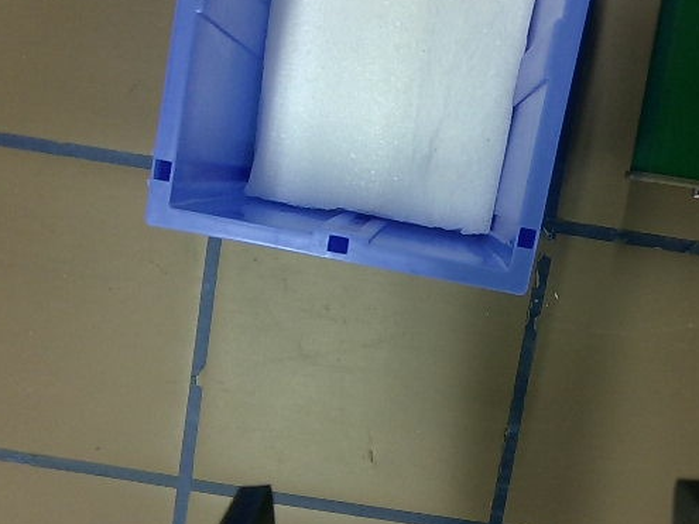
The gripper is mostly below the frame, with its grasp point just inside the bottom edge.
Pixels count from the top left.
What distance along the pointing axis separates the jaws from the white foam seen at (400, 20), in centimeters? 28.8
Which way must you shift to be aligned with the white foam: left or right? left
Along the gripper frame's vertical axis, how far is the white foam from where the gripper points, in centimeters? up 18.4
